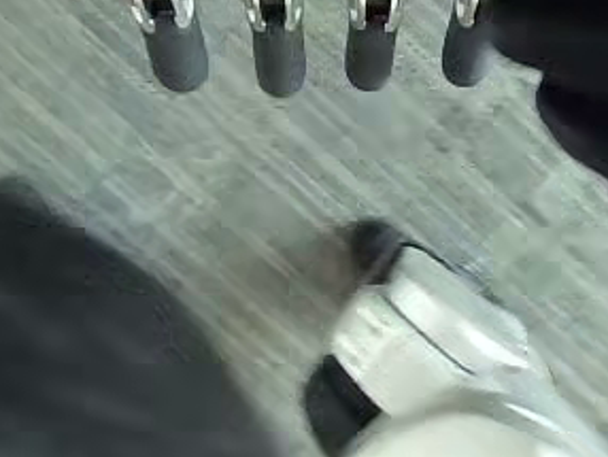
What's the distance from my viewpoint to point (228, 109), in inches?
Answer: 23.5 inches
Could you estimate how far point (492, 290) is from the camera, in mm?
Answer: 606 millimeters
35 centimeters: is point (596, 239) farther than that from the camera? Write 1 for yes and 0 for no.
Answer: 1
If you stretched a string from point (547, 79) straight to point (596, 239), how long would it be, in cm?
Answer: 55.9 centimeters
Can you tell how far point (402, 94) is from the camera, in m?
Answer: 0.569 meters
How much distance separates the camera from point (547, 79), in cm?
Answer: 7.9 centimeters
